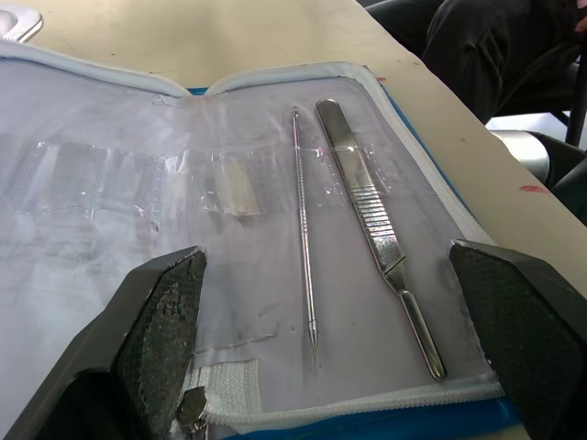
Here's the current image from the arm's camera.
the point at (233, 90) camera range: 174 mm
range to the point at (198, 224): 114 mm
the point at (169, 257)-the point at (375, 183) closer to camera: the point at (169, 257)
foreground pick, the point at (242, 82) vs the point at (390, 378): the point at (390, 378)
